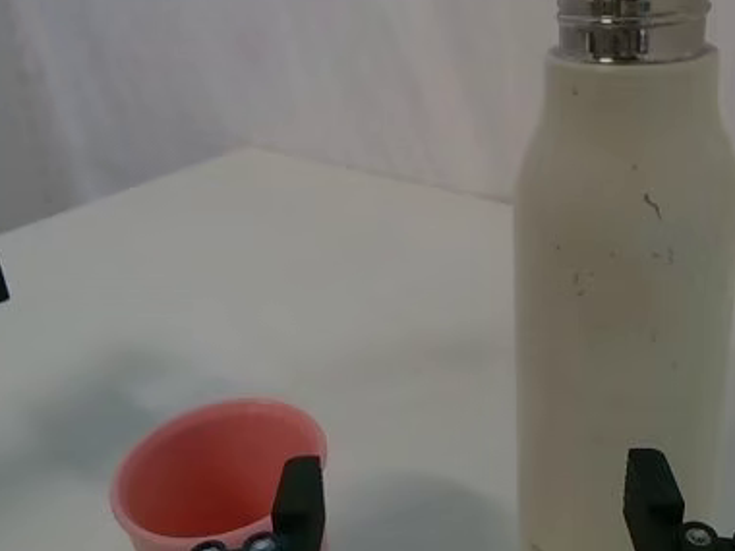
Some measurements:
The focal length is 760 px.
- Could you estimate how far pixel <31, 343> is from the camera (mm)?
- 518 millimetres
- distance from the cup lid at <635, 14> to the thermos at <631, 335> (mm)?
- 86 millimetres
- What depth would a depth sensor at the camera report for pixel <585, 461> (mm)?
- 234 millimetres
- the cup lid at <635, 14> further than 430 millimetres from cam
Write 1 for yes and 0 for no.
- 0
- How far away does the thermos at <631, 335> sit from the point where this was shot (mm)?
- 207 millimetres
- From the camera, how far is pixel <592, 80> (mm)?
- 192 millimetres
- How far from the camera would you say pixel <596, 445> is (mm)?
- 229 millimetres
